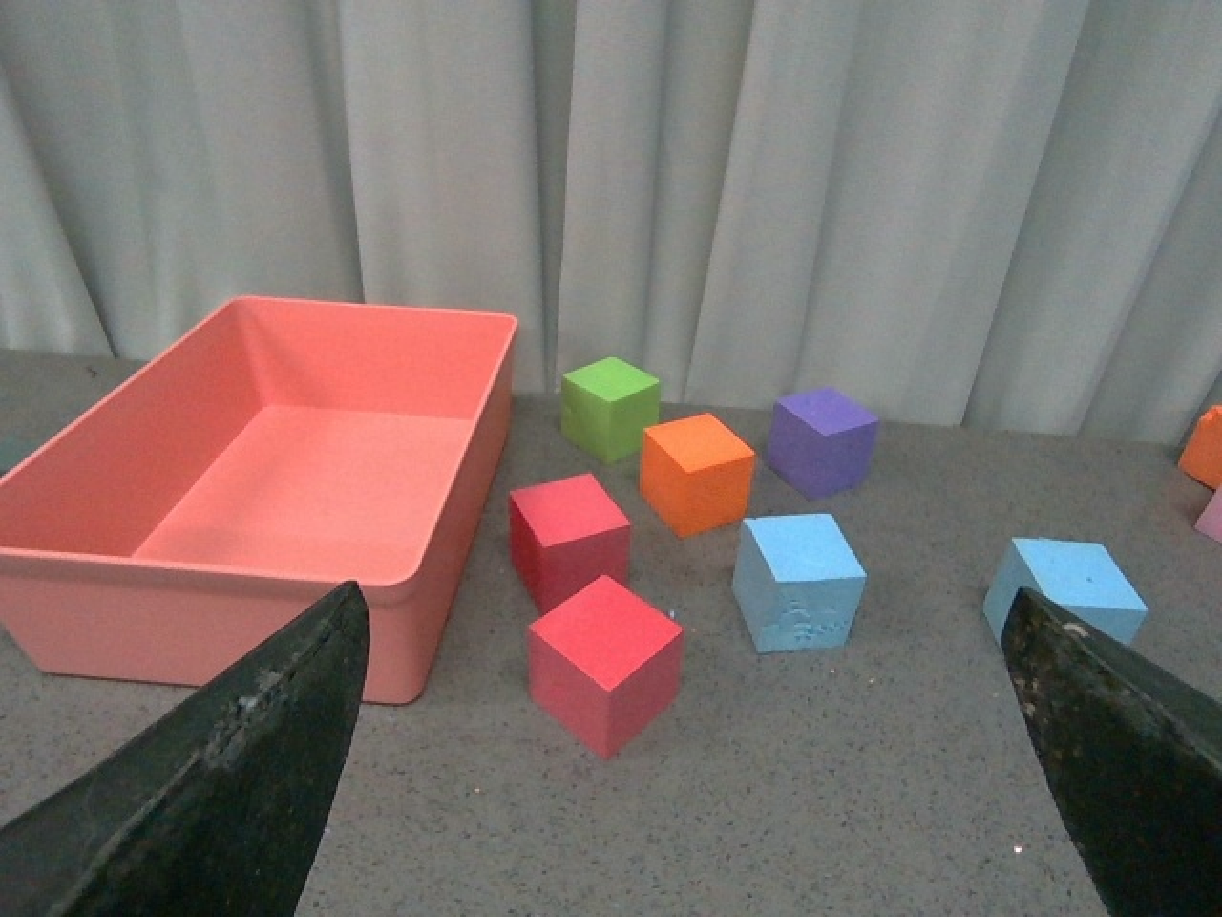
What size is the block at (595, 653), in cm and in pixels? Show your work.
True span: about 8.4 cm
Endpoints: (549, 613), (662, 710)
Span in pixels = sqrt((662 - 549)^2 + (710 - 613)^2) = 149 px
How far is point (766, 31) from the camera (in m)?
0.551
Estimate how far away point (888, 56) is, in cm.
56.9
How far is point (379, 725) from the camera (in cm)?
41.2
